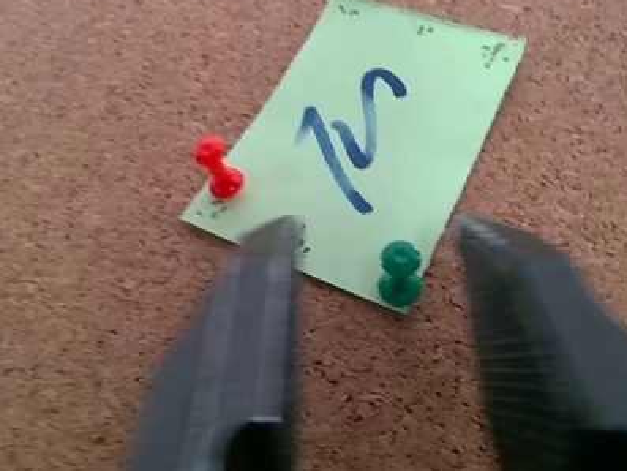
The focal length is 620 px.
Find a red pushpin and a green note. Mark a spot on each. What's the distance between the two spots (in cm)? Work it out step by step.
Red pushpin: pixel (225, 179), depth ≈ 12.9 cm
Green note: pixel (362, 146), depth ≈ 13.8 cm
Gap in the image plane ≈ 3.1 cm
Depth gap = 13.8 - 12.9 = 0.9 cm
Straight-line distance = √(gap in the image plane² + depth gap²) = √(3.1² + 0.9²) = 3.2 cm
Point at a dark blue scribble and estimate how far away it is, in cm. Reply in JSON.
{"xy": [313, 122], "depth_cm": 14.4}
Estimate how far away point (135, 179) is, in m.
0.14
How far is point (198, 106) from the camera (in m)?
0.15
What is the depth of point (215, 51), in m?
0.16
